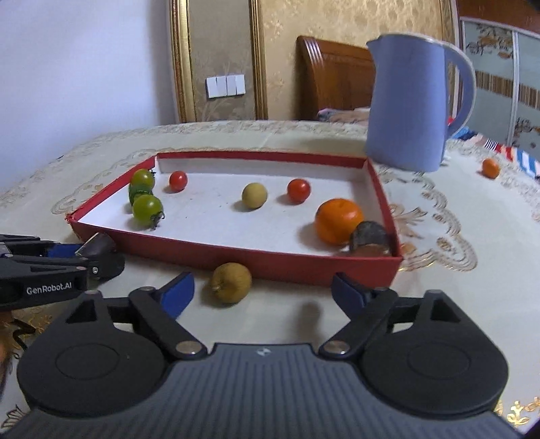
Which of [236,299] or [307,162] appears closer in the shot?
[236,299]

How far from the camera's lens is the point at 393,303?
77 mm

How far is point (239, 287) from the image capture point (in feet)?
0.531

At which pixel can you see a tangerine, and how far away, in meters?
(339,221), 0.204 meters

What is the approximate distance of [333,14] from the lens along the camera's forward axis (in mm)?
1073

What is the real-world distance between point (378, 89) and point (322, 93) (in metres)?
0.862

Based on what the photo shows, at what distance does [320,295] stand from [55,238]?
1.032 feet

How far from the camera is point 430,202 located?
0.883ft

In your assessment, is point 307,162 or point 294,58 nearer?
point 307,162

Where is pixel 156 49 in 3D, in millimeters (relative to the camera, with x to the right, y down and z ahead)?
(-449, -697, 831)

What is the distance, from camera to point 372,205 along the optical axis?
0.831 ft

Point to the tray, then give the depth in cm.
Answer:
(236, 252), 17.2 cm

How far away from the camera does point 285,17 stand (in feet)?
3.206

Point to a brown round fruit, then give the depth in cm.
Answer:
(232, 283), 16.2 cm

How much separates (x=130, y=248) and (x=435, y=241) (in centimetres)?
29.2

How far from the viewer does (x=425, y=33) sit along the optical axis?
1.475m

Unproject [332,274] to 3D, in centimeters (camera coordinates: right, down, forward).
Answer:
(4.8, 4.1, 16.5)

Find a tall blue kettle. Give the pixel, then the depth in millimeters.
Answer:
(411, 101), 316 millimeters

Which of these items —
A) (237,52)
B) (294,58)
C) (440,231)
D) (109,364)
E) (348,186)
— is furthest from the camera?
(294,58)

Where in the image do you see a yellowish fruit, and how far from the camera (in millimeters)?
(254, 195), 265 millimeters

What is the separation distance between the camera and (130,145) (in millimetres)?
579

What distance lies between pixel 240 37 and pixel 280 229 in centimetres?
103.4

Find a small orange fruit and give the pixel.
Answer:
[490,168]
